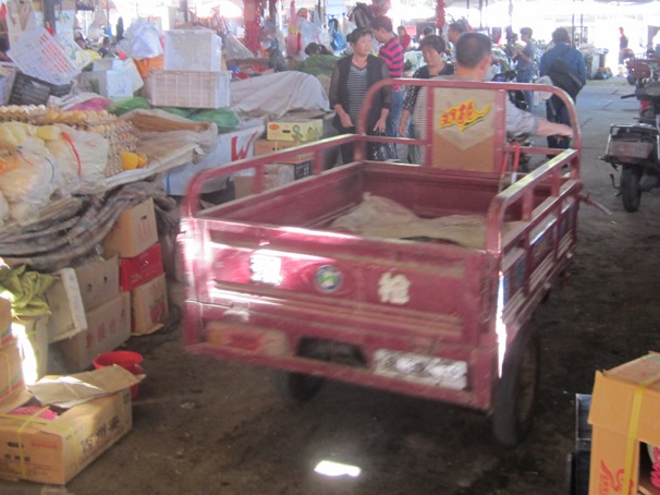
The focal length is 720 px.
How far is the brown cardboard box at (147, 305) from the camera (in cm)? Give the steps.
Edge pixels: (148, 281), (151, 334)
Actual size ≈ 34.4 cm
Size in pixels = sqrt((151 - 148)^2 + (334 - 281)^2) = 53 px
Distance from the camera = focal length * actual size / size in pixels = 720 * 34.4 / 53 = 467.3 cm
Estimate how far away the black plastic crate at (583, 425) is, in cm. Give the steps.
Edge pixels: (583, 393), (582, 450)
Actual size ≈ 20.2 cm
Size in pixels = sqrt((583 - 582)^2 + (450 - 393)^2) = 57 px
Distance from the camera = focal length * actual size / size in pixels = 720 * 20.2 / 57 = 255.2 cm
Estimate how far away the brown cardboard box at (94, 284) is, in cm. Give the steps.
Edge pixels: (94, 258), (105, 303)
Actual size ≈ 27.3 cm
Size in pixels = sqrt((105 - 94)^2 + (303 - 258)^2) = 46 px
Distance from the camera = focal length * actual size / size in pixels = 720 * 27.3 / 46 = 427.3 cm
